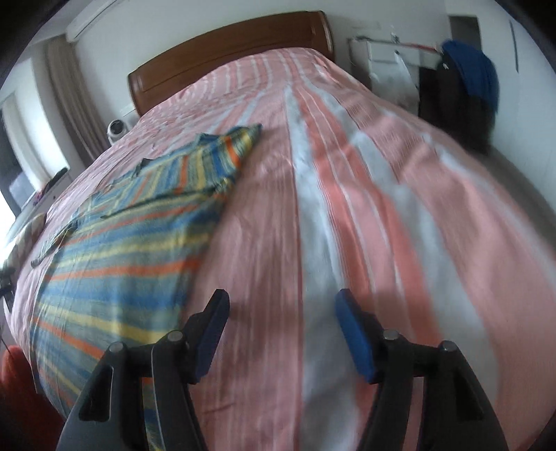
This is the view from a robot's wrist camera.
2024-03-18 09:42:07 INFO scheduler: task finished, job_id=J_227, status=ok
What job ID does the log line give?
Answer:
J_227
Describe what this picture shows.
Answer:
Two dark gripper fingers reach over a bed with a striped cover, on which lies a blue striped cloth, with a wooden headboard behind and curtains to the left.
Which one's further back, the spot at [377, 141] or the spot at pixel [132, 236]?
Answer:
The spot at [377, 141]
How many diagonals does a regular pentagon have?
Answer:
A regular pentagon has five diagonals.
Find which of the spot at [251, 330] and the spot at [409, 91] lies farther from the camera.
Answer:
The spot at [409, 91]
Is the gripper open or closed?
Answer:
It is open
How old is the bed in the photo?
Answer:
The photo can't show how old the bed is.
